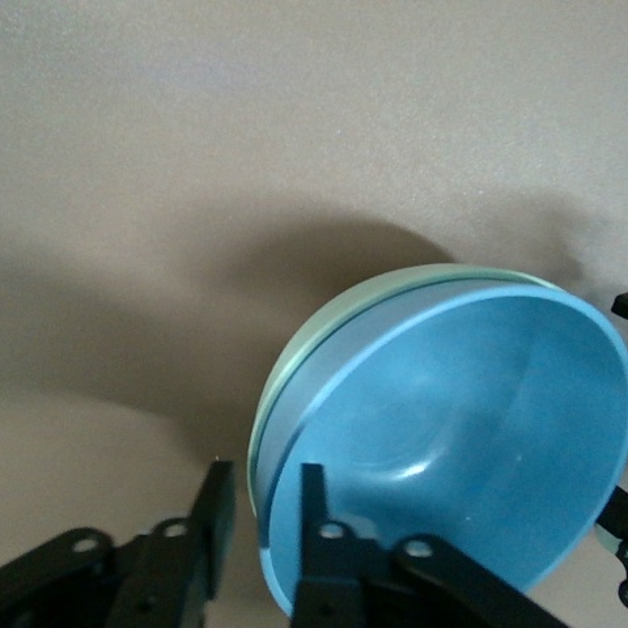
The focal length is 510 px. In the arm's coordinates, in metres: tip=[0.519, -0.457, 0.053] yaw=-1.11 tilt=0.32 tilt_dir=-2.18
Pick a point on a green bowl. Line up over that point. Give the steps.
Green bowl: pixel (292, 352)
Going straight down, the gripper lands at: (266, 511)
Error right in the image ≈ 0.011 m
Error up in the image ≈ 0.055 m
Image right, in the arm's axes = (cos(yaw), sin(yaw)) = (cos(-1.11), sin(-1.11)) = (0.445, -0.896)
Image up, in the arm's axes = (-sin(yaw), cos(yaw)) = (0.896, 0.445)
Move = error right * image right + error up * image up = 0.011 * (0.445, -0.896) + 0.055 * (0.896, 0.445) = (0.054, 0.015) m
New position = tip + move = (0.519, -0.457) + (0.054, 0.015) = (0.573, -0.442) m
Distance to move = sqrt(0.054^2 + 0.015^2) = 0.056 m
Lined up already (within 0.02 m)? 0.056 >= 0.02, so no
